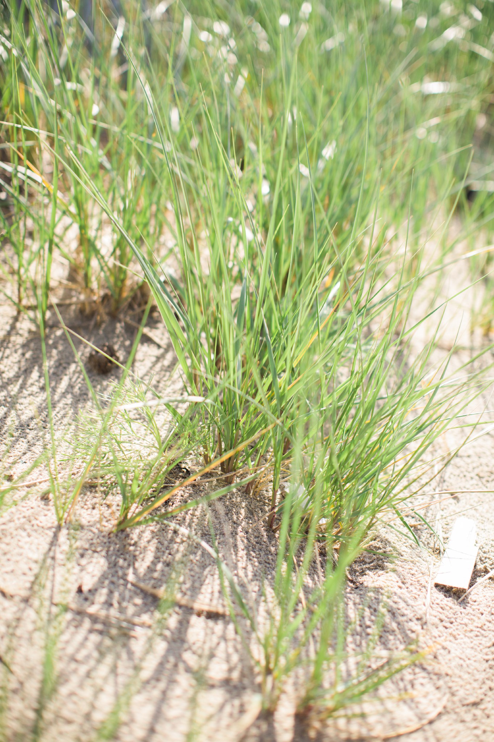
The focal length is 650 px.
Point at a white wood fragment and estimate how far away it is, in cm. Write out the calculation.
Pixel: (459, 555)
Edge pixels: (451, 587), (469, 518)
Span in the image = √((469 − 451)² + (587 − 518)²) = 71 px
Physical span ≈ 6.0 cm
Distance = focal length × physical span / span in the image = 650 × 6.0 / 71 = 54.9 cm
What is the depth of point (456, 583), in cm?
52.7
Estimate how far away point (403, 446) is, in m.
0.50
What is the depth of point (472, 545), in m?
0.56
